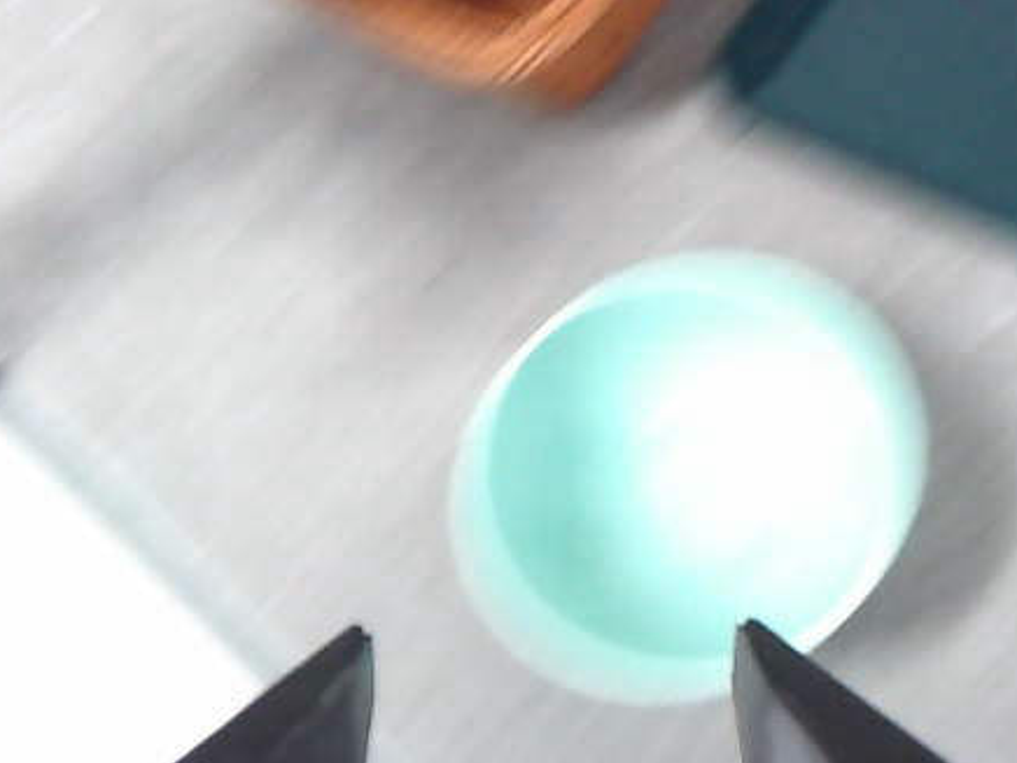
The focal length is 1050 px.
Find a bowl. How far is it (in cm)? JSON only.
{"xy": [693, 460], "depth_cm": 33.6}
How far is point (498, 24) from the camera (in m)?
0.436
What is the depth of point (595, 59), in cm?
39.3
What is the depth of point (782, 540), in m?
0.315
